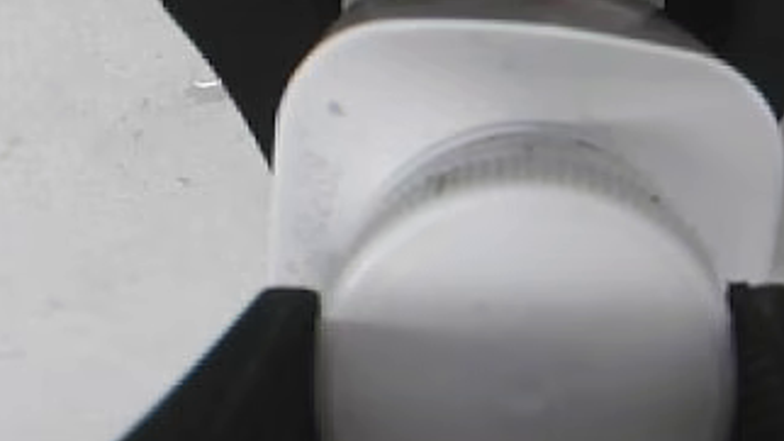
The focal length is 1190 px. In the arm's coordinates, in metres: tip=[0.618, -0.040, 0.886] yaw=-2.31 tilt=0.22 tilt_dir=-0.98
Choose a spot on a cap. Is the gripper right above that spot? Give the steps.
Cap: at (527, 408)
Spot straight below the gripper: (528, 381)
Offset right in the picture ≈ -0.002 m
Offset up in the picture ≈ 0.004 m
Picture right, in the arm's axes = (cos(yaw), sin(yaw)) = (cos(-2.31), sin(-2.31)) = (-0.674, -0.739)
Picture up, in the arm's axes = (-sin(yaw), cos(yaw)) = (0.739, -0.674)
Move = offset right × picture right + offset up × picture up = -0.002 × (-0.674, -0.739) + 0.004 × (0.739, -0.674) = (0.004, -0.001) m
Target = tip + move = (0.618, -0.040) + (0.004, -0.001) = (0.622, -0.041) m
Length of the move = √(0.004² + (-0.001)²) = 0.004 m
Lined up (within 0.02 m)? 0.004 < 0.02, so yes
